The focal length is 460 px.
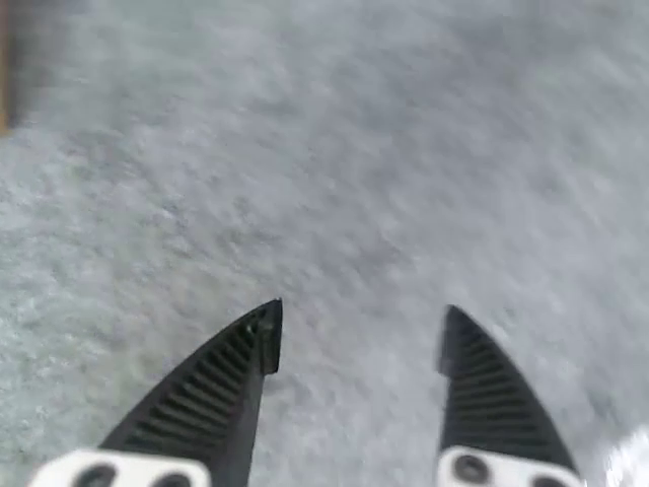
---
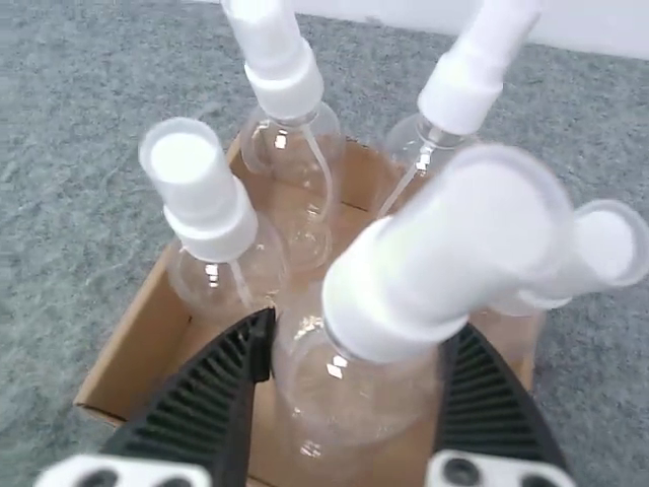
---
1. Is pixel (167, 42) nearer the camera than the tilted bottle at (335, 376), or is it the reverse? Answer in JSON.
{"result": "tilted bottle at (335, 376)"}
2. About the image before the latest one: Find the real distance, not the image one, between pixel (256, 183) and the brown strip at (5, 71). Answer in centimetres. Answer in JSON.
{"result_cm": 9.7}
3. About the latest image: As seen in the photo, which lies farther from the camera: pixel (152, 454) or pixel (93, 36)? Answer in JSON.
{"result": "pixel (93, 36)"}
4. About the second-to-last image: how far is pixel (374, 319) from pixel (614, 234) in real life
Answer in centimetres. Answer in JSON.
{"result_cm": 11.3}
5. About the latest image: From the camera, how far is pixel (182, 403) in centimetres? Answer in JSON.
{"result_cm": 9.7}
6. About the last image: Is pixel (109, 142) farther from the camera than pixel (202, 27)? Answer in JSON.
{"result": false}
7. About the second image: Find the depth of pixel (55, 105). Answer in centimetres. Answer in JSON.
{"result_cm": 34.7}
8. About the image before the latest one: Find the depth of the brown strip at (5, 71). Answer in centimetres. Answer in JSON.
{"result_cm": 16.3}
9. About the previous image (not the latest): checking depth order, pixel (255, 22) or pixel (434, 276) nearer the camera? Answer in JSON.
{"result": "pixel (255, 22)"}
